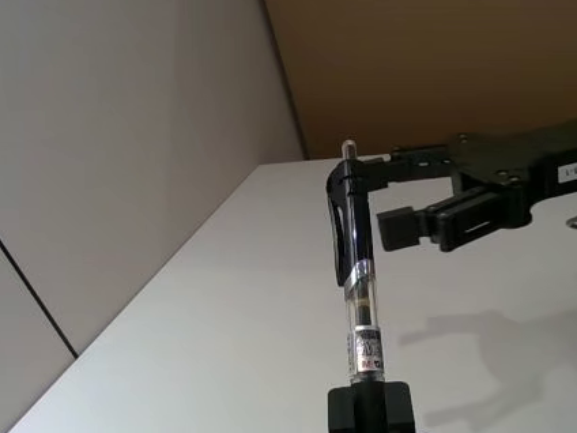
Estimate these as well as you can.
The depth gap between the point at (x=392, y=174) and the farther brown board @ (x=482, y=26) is 431 millimeters.
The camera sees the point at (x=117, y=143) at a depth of 625 millimeters.
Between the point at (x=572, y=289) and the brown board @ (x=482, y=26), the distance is 451 millimeters.
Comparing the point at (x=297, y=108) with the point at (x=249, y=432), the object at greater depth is the point at (x=297, y=108).
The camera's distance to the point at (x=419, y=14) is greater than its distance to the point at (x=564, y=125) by 485 millimeters.
